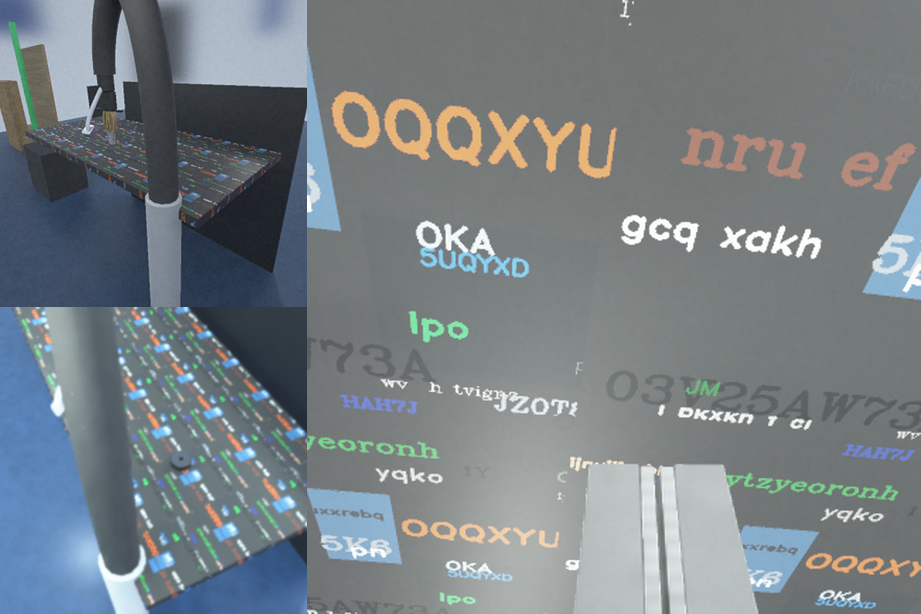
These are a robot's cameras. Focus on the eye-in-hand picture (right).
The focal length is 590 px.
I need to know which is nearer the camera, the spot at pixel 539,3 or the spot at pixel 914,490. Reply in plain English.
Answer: The closer one is the spot at pixel 539,3.
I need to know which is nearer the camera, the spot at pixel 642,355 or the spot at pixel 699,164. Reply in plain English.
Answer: The closer one is the spot at pixel 699,164.
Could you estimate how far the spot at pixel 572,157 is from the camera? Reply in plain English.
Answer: The depth is 0.122 meters.
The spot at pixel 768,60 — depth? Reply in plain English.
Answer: Its depth is about 0.109 meters.
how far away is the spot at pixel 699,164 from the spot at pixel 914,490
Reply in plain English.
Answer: Best guess: 0.140 meters.
